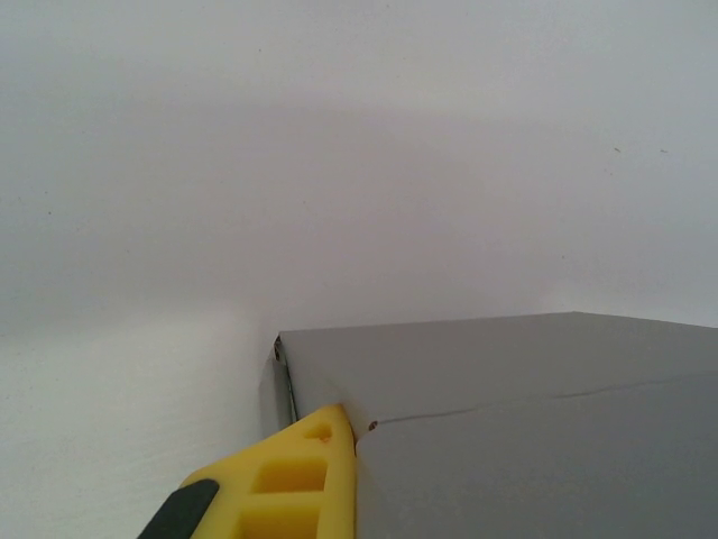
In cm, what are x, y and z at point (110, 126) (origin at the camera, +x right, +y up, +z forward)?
(-10.6, 6.2, 18.9)

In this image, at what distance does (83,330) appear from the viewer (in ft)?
0.556

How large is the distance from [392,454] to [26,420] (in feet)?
0.502

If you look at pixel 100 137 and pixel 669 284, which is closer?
pixel 100 137

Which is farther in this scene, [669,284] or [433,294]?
[669,284]

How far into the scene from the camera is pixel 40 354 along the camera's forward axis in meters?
0.163

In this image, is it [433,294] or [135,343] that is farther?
[433,294]

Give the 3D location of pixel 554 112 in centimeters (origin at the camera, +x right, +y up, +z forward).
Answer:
(13.8, 10.8, 30.1)

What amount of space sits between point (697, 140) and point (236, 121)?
1.234 feet

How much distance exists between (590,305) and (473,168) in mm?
115

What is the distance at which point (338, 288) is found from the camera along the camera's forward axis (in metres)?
0.214

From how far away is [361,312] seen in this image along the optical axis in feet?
0.708

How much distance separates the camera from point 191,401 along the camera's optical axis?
0.179 metres

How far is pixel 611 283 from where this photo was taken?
0.943ft

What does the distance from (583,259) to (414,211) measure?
12.5cm

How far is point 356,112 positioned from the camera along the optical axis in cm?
23.9

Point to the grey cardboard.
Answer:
[539, 450]

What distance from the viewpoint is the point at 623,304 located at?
0.287m
